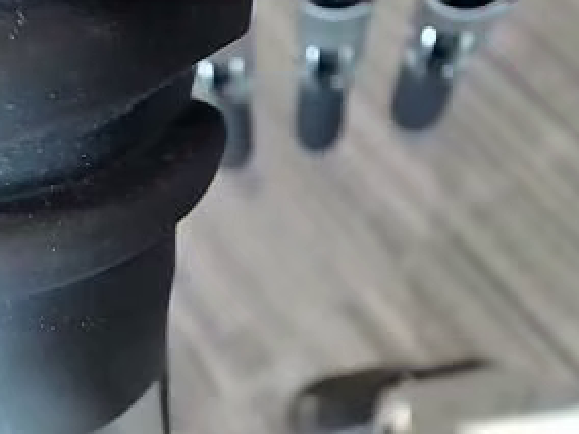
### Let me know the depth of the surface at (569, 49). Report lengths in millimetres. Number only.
569

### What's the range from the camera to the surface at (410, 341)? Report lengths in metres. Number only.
0.56

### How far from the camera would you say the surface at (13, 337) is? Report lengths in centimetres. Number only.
7

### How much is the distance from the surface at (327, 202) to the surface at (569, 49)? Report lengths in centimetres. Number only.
26

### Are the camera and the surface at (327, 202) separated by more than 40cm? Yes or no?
Yes.

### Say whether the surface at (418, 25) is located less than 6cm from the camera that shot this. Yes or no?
No.

